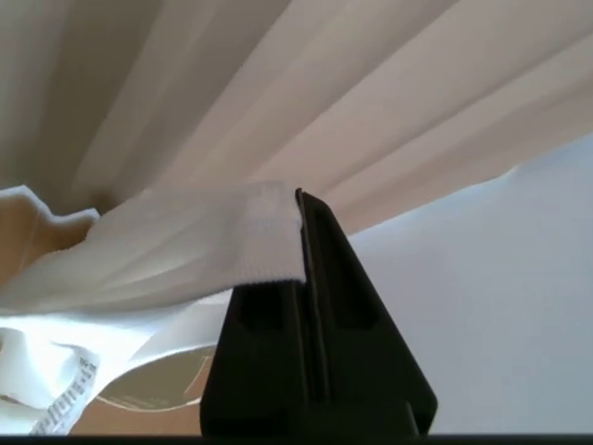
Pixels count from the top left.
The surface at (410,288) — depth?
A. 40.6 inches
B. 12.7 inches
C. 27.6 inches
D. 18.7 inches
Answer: A.
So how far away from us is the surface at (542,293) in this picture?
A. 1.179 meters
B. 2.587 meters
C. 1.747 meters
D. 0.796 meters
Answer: D.
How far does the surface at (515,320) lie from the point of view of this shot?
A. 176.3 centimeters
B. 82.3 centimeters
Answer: B.
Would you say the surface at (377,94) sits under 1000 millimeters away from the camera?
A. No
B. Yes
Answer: B.
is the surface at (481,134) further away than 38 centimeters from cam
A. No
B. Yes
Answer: B.
